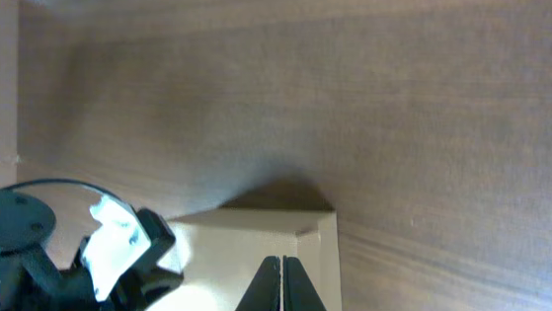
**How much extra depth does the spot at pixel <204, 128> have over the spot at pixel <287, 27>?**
about 80 mm

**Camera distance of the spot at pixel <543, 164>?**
about 273 mm

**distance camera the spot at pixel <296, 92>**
about 402 mm

